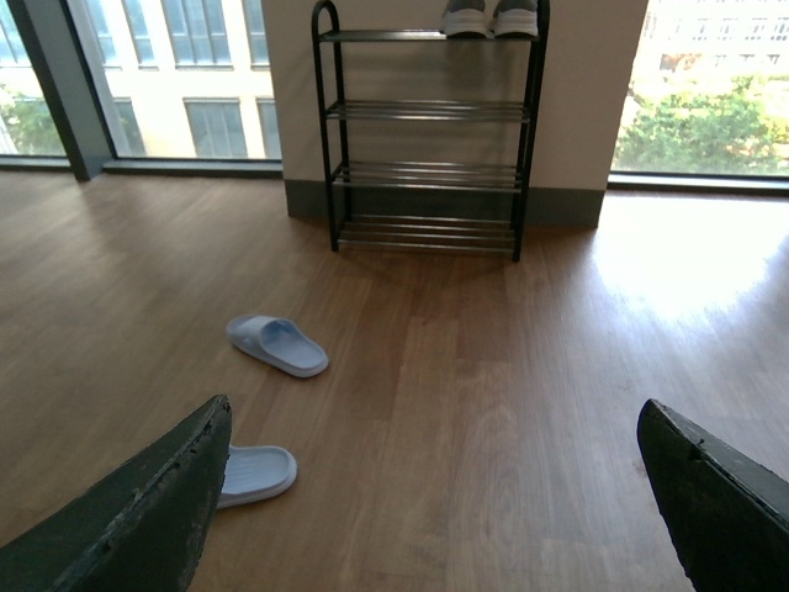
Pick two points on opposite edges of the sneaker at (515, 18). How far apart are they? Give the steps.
True span: about 9.0 cm
Opposite edges: (493, 18), (536, 18)
Apparent span = 536 - 493 = 43 px
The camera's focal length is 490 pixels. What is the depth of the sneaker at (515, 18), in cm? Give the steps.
Distance = focal length * true span / apparent span = 490 * 9.0 / 43 = 102.6 cm
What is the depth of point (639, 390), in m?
0.863
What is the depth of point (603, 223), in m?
1.479
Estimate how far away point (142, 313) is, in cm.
109.2
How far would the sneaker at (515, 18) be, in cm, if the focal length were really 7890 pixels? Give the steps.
Distance = focal length * true span / apparent span = 7890 * 9.0 / 43 = 1651.4 cm
